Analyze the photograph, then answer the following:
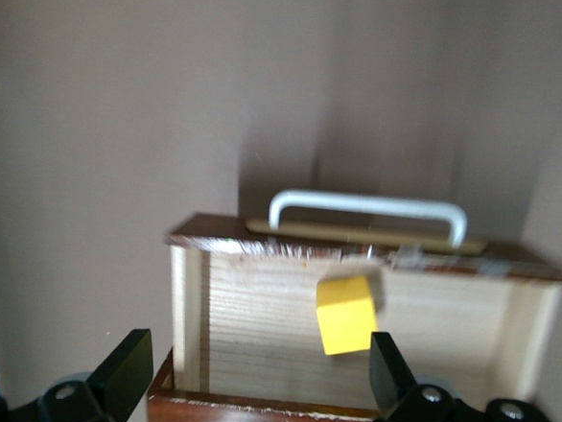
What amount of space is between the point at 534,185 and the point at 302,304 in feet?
1.032

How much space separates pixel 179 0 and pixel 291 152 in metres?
0.213

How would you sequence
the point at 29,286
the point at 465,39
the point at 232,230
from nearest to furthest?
the point at 232,230 < the point at 465,39 < the point at 29,286

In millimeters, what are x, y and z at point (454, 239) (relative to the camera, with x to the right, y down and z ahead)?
(148, 24, 313)

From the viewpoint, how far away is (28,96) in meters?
0.470

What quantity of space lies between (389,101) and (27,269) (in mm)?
558

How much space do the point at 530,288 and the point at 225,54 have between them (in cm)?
39.4

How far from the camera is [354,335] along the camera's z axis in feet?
1.111

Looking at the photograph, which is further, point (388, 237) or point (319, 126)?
point (319, 126)

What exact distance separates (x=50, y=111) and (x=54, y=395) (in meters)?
0.470

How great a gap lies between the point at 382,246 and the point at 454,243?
0.063m

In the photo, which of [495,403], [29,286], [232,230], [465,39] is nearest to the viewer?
[495,403]

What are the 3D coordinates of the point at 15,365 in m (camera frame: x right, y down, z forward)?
(-0.430, 0.251, 0.609)

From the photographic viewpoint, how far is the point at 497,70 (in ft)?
1.323

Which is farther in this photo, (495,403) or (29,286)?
(29,286)

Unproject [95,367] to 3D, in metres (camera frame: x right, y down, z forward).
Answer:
(-0.293, 0.248, 0.591)

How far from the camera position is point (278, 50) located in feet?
1.384

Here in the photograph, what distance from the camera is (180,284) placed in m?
0.330

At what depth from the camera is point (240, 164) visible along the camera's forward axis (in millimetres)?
467

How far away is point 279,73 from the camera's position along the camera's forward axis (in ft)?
1.408

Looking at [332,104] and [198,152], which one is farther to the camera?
[198,152]

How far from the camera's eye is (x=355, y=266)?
36.2 cm

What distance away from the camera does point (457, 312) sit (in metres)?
0.364
